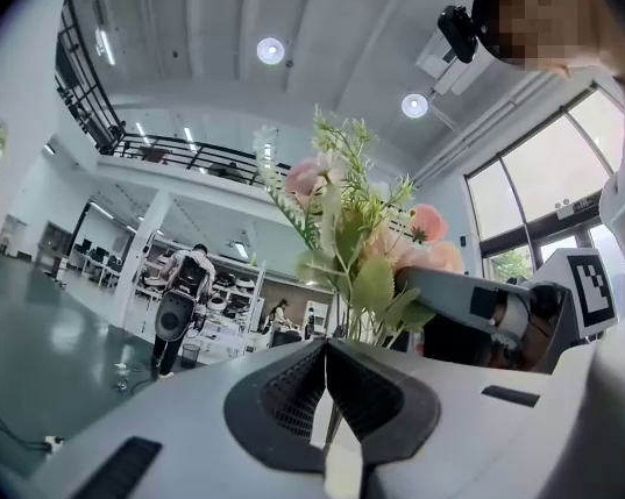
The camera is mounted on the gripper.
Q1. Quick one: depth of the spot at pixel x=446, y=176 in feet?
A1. 11.3 feet.

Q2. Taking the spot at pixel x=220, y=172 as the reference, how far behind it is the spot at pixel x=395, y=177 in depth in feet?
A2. 3.4 feet.

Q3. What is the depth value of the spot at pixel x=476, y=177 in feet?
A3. 9.4 feet.

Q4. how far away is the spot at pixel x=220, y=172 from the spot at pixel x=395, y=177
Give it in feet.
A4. 14.2 feet.

